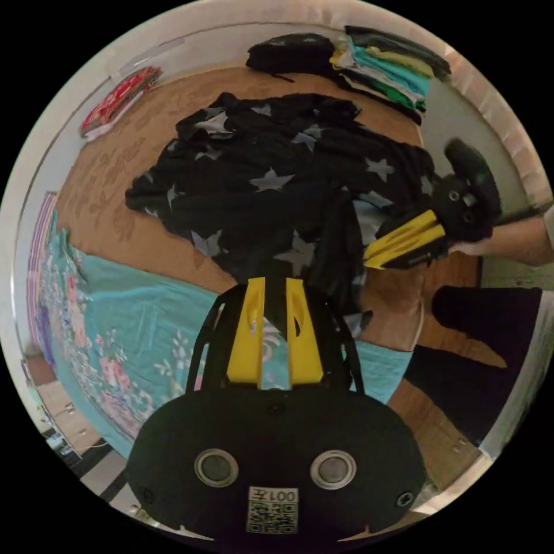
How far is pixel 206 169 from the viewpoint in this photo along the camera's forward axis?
0.954 ft

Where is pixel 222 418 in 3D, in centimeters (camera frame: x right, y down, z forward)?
(-1.9, 4.6, 4.2)

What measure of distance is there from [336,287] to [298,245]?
10.2 centimetres

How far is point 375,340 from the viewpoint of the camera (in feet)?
0.875

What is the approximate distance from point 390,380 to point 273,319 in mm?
287

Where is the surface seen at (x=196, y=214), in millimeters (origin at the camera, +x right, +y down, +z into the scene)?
(-166, -137, 287)

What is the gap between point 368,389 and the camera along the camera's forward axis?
259 millimetres

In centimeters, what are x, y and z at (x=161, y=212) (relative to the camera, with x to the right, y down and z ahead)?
(-26.6, -16.0, 29.2)

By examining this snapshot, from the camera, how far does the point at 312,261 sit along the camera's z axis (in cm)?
28.7

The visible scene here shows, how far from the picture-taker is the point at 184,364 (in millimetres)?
287

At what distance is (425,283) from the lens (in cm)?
25.4

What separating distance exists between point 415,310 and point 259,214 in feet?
1.188

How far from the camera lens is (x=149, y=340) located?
0.957 ft

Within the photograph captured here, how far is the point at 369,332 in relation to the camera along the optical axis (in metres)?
0.270

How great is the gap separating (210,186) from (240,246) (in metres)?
0.155

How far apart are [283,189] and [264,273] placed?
17.0 centimetres

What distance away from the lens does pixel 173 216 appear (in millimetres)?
290

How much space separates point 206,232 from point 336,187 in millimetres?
274
